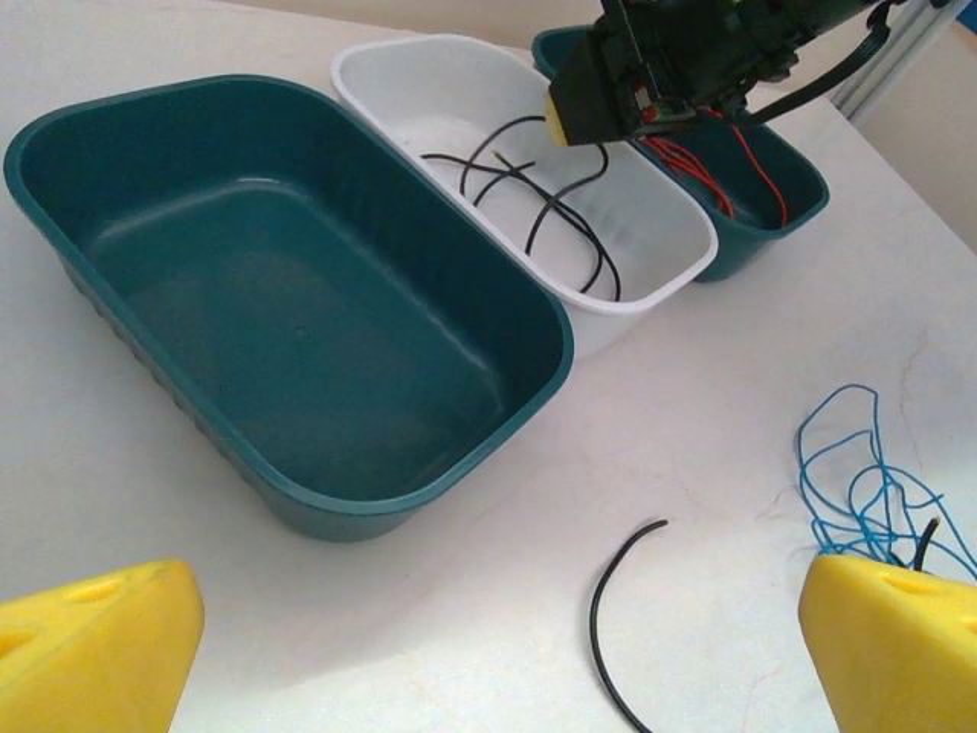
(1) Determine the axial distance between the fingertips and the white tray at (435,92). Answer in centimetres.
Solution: That'd be 41.1cm.
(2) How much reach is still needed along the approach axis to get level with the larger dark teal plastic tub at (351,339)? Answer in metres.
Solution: It's 0.223m.
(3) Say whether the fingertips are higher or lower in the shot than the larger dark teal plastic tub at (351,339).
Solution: The fingertips are lower in the shot.
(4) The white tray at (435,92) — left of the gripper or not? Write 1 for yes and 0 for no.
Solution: 1
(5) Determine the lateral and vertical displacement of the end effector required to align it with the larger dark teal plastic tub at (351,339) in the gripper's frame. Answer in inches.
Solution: The gripper should go 3.0in to the left and 2.1in down.
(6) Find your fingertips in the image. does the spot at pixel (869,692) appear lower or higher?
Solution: The spot at pixel (869,692) is lower in the image.
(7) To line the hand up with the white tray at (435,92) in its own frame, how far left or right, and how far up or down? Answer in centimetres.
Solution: The alignment correction needed for the white tray at (435,92) in the gripper's own frame is 4.4cm to the left and 6.3cm up.
